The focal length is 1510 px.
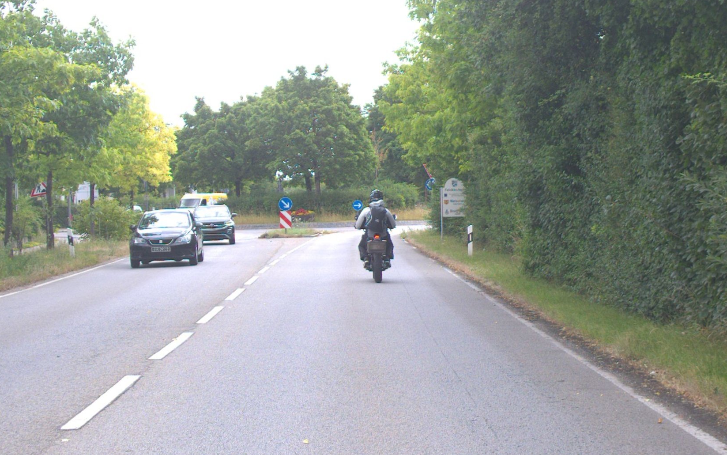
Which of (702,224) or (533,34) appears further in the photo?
(533,34)

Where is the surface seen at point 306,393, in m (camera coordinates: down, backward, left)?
(1.31, -12.03, 0.45)

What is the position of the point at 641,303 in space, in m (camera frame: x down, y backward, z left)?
(0.95, -18.98, -3.48)

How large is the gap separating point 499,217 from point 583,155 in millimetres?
22351

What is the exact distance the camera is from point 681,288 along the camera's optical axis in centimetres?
1765

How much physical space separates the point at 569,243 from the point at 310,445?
661 inches

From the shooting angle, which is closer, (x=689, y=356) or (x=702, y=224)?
(x=689, y=356)

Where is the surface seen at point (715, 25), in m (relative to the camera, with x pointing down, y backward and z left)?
(-1.96, -14.78, -3.44)

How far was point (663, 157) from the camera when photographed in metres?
17.6

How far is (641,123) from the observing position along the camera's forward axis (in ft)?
62.4

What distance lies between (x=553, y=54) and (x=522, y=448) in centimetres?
1367

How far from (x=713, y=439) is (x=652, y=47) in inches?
339

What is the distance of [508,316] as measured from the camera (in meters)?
20.6

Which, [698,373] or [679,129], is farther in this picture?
[679,129]

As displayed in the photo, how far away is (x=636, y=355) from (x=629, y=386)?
2.20 metres

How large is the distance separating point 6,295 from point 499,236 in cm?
2396

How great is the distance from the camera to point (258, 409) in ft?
36.6

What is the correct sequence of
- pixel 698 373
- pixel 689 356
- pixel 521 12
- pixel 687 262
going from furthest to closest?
pixel 521 12
pixel 687 262
pixel 689 356
pixel 698 373

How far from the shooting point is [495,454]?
927 cm

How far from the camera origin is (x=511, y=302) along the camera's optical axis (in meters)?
23.6

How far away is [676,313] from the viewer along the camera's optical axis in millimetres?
17803

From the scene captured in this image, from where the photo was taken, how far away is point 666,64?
17634mm

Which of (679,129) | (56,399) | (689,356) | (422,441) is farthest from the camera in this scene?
(679,129)
